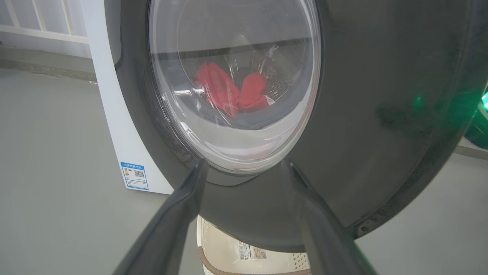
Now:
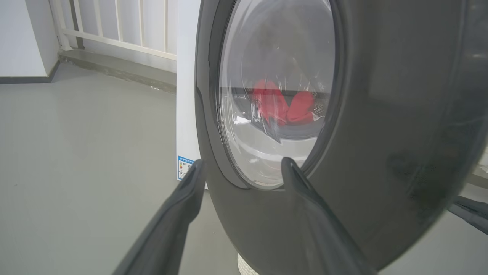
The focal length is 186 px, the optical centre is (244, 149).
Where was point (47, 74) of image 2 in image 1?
out of view
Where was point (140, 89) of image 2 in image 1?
[78, 85]
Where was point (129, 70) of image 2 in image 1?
[61, 64]
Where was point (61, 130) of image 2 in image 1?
out of view
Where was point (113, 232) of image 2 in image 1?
[54, 264]
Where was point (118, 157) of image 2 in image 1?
[53, 172]
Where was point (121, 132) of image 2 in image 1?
[56, 140]
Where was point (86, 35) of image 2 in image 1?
[1, 28]
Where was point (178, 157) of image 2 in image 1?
[121, 163]
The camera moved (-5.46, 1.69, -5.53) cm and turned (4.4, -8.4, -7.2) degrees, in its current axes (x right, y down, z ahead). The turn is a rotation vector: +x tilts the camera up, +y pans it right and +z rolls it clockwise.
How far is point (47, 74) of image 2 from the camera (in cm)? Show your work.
Match in image 1: out of view, so can't triangulate
Depth by eye ≈ 119.2 cm
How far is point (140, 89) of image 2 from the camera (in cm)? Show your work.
Match in image 1: (78, 85)
Lens distortion: too large to triangulate
Depth by eye ≈ 142.7 cm
